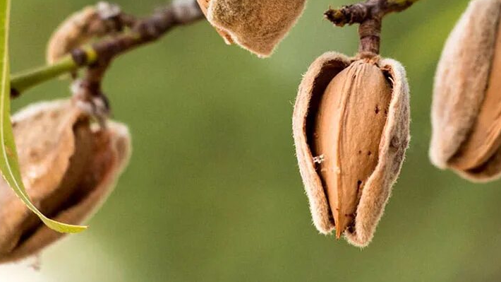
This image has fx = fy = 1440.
> For my lab report, what is the width of the almond kernel in shell at x=351, y=136?
0.5 inches
> Guess the length of the almond kernel in shell at x=351, y=136.
1.4 inches
> For a two-finger grasp, how wide is the brown almond nut at x=351, y=140?
0.9 inches
> What is the maximum extent of the brown almond nut at x=351, y=140?
1.4 inches
